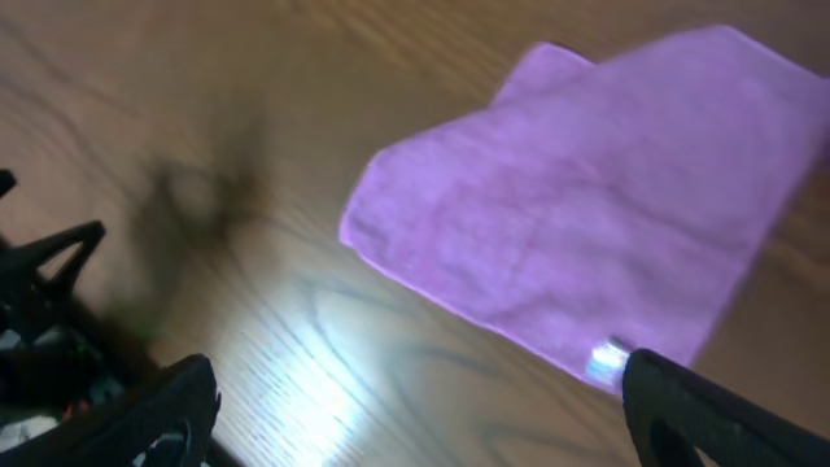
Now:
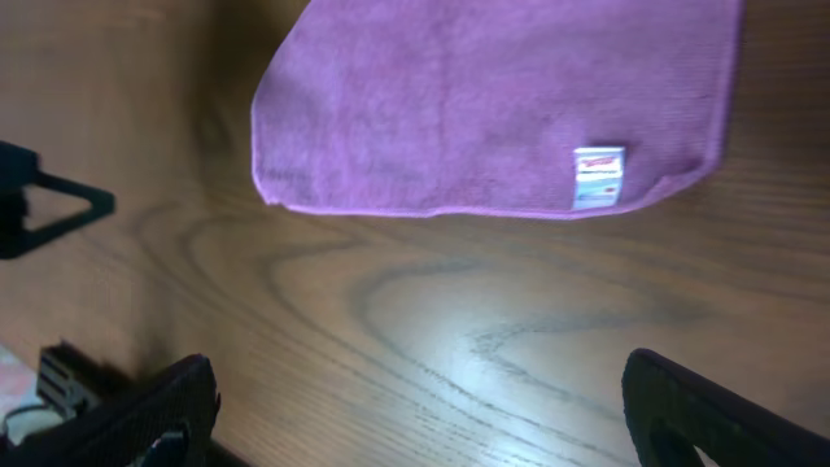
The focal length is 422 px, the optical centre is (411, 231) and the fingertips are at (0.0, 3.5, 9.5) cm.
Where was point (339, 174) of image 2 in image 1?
[416, 254]
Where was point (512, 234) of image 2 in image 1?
[536, 366]
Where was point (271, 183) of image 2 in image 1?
[356, 232]
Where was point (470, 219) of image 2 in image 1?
[509, 343]
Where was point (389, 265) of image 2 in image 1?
[431, 342]
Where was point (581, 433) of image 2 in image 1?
out of view
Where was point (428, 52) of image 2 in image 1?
[530, 210]
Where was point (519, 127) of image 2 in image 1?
[571, 303]
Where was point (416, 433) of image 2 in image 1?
out of view
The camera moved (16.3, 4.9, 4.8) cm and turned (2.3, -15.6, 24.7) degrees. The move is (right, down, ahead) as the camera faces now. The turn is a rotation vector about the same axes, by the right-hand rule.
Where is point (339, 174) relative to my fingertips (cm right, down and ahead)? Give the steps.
In image 1: (416, 254)
Lens distortion: small
Without the rotation = (416, 254) rotated by (-2.3, 15.6, -24.7) degrees = (544, 242)
Shift in x = 544 - 339 = 205 px
Pixels from centre = 544 - 411 = 133 px
Depth = (focal length · move right - pixels from centre · move ahead) / shift = (422 · 16.3 - 133 · 4.8) / 205 = (6878.6 - 638.4) / 205 = 6240.2 / 205 = 30.4 cm
Right of the camera = (x - centre x) · depth / focal length = (339 - 411) · 30.4 / 422 = -5.2 cm
Down from the camera = (y - centre y) · depth / focal length = (174 - 231) · 30.4 / 422 = -4.1 cm
Offset = (right, down, depth) - fingertips = (-5.2, -4.1, 30.4) - (0.0, 3.5, 9.5) = (-5.2, -7.6, 20.9) cm
Would closing now pinch that exact spot? no
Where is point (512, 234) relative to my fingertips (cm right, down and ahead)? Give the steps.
In image 1: (536, 366)
Lens distortion: small
Without the rotation = (536, 366) rotated by (-2.3, 15.6, -24.7) degrees = (735, 304)
Shift in x = 735 - 512 = 223 px
Pixels from centre = 735 - 411 = 324 px
Depth = (focal length · move right - pixels from centre · move ahead) / shift = (422 · 16.3 - 324 · 4.8) / 223 = (6878.6 - 1555.2) / 223 = 5323.4 / 223 = 23.9 cm
Right of the camera = (x - centre x) · depth / focal length = (512 - 411) · 23.9 / 422 = 5.7 cm
Down from the camera = (y - centre y) · depth / focal length = (234 - 231) · 23.9 / 422 = 0.2 cm
Offset = (right, down, depth) - fingertips = (5.7, 0.2, 23.9) - (0.0, 3.5, 9.5) = (5.7, -3.3, 14.4) cm
Would closing now pinch that exact spot? no
